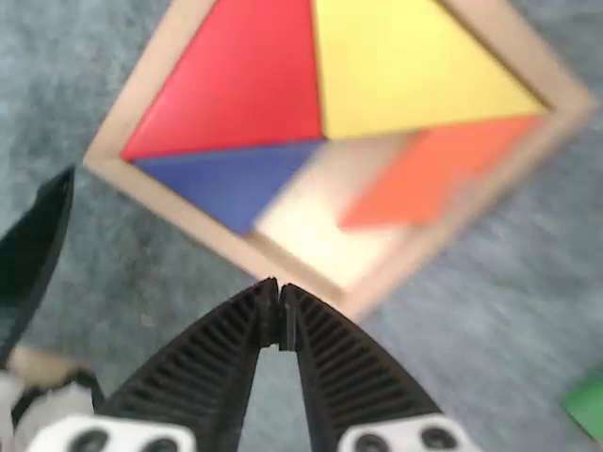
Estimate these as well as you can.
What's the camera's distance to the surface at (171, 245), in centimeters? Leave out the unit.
17.1
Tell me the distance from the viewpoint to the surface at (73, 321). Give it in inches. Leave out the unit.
7.5
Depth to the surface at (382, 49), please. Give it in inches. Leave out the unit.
5.0
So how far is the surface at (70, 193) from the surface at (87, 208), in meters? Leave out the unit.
0.036
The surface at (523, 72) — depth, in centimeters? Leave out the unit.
13.3
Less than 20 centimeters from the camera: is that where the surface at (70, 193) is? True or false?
True
